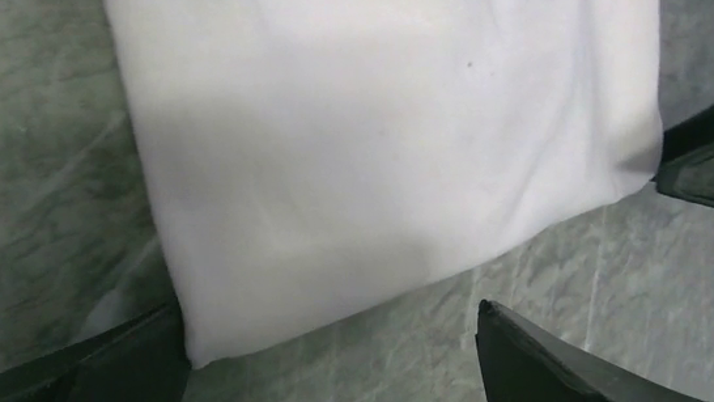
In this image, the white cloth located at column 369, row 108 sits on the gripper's right.
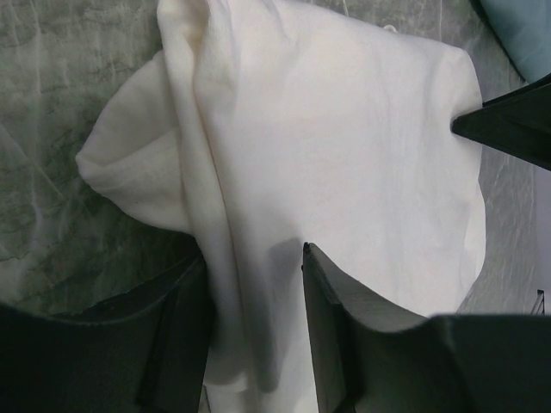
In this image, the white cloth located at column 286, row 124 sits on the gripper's right.
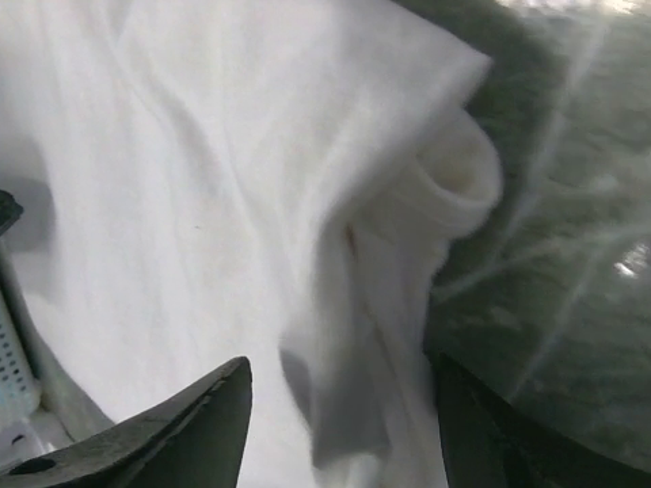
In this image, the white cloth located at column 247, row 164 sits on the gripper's left.
